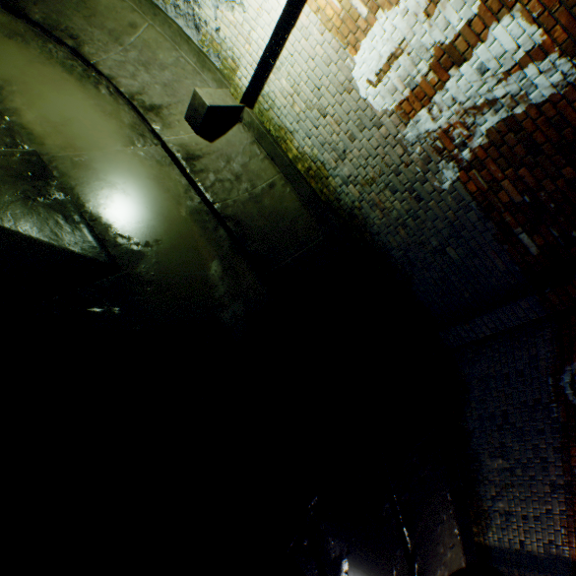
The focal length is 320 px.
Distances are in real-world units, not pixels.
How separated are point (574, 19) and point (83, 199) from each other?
502cm

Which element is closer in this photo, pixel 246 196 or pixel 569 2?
pixel 569 2

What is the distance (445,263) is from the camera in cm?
443

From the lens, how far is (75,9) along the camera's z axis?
4.88m

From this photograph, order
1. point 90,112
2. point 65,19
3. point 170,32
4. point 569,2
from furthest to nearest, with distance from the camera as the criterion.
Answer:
point 170,32 > point 65,19 > point 90,112 > point 569,2

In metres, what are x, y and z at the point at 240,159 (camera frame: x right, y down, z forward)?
(-0.78, -2.11, 5.20)

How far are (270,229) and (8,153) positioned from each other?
3176 millimetres

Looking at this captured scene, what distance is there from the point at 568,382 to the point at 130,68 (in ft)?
25.2

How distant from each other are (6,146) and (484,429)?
24.4 ft

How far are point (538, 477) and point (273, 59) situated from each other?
24.5 feet

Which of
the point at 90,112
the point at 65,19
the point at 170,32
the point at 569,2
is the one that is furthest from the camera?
the point at 170,32

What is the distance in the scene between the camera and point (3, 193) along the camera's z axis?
10.1 ft

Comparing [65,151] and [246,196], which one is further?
[246,196]

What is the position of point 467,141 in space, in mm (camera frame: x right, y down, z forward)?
(2065, -1696, 3727)

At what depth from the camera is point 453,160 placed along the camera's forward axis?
389 centimetres

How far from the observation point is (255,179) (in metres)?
5.17

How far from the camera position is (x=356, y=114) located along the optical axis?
4.36 meters

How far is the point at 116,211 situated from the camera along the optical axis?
3.85 metres

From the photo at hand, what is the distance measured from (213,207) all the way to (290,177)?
4.75 ft

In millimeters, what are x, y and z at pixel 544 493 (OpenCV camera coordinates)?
(3972, 3187, 4864)

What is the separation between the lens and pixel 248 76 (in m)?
4.87

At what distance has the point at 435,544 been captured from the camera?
18.9ft

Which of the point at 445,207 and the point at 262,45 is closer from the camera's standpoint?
the point at 445,207
